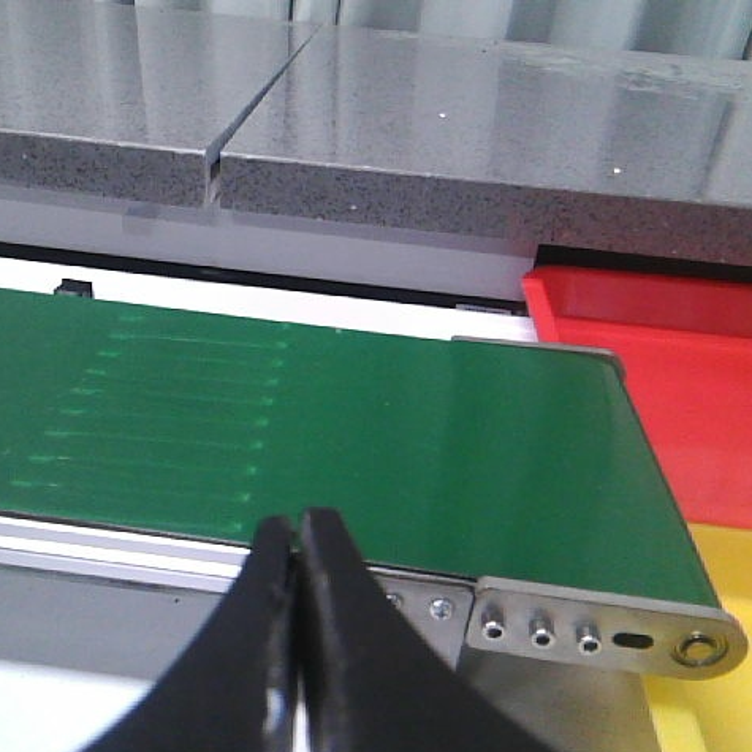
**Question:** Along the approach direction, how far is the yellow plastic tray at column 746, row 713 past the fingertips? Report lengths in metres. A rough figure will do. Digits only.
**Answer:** 0.12

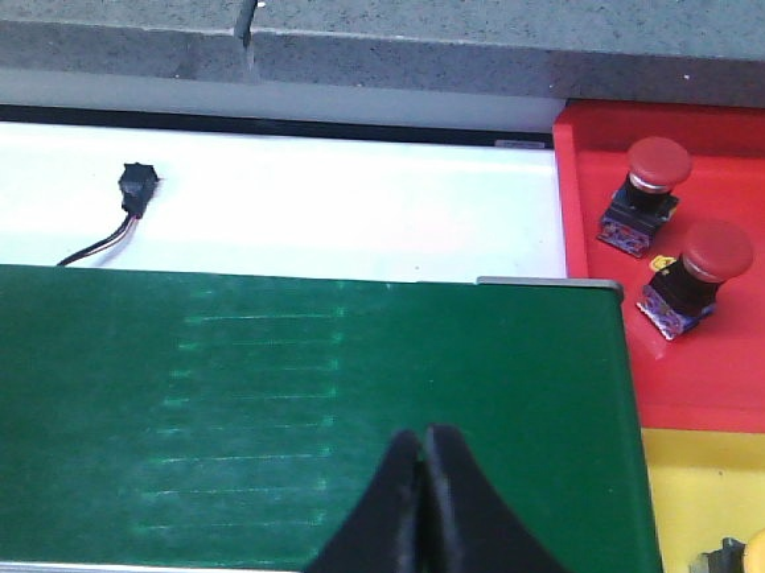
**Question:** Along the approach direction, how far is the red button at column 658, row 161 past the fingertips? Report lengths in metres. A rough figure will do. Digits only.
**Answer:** 0.29

